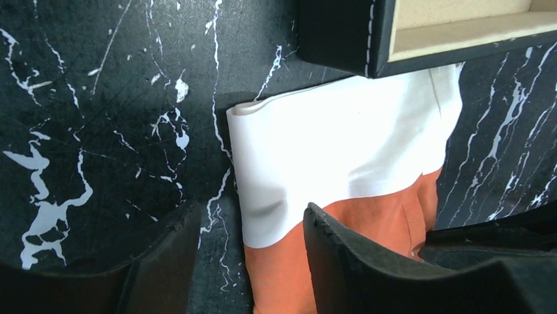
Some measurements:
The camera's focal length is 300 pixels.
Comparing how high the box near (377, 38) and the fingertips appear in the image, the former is higher.
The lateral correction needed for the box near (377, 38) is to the right.
